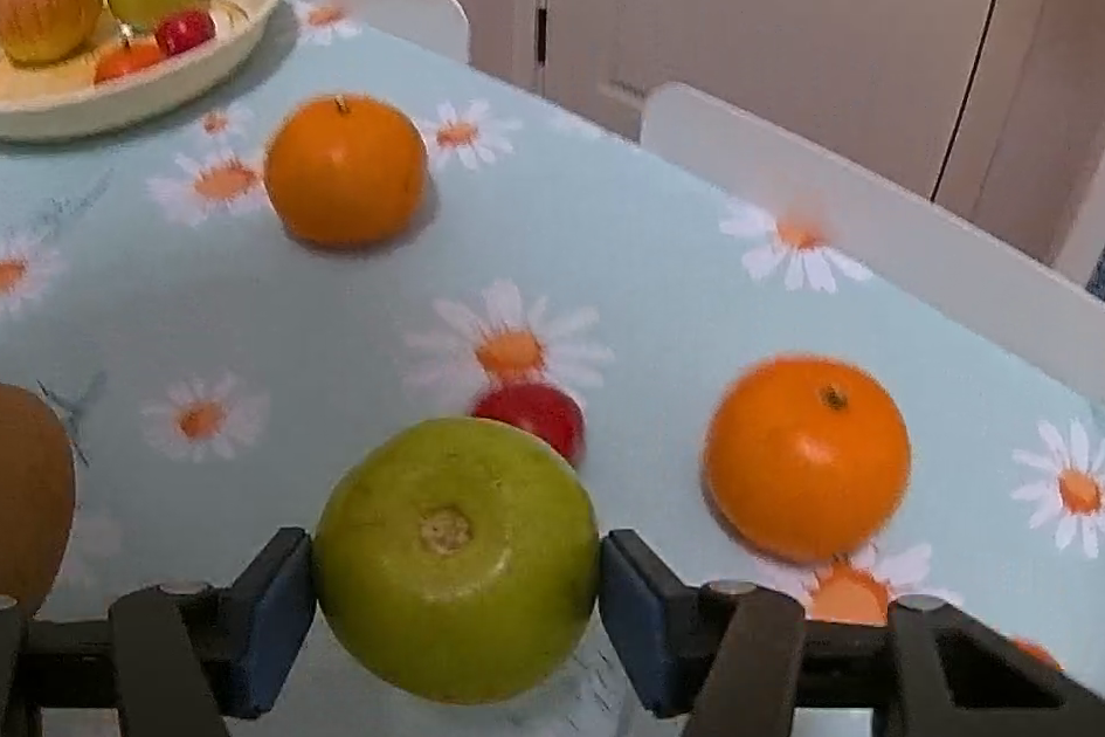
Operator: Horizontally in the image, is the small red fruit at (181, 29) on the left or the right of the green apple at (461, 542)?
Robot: left
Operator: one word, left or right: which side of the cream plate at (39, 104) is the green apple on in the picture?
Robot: right
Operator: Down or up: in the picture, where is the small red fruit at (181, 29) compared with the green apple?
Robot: up
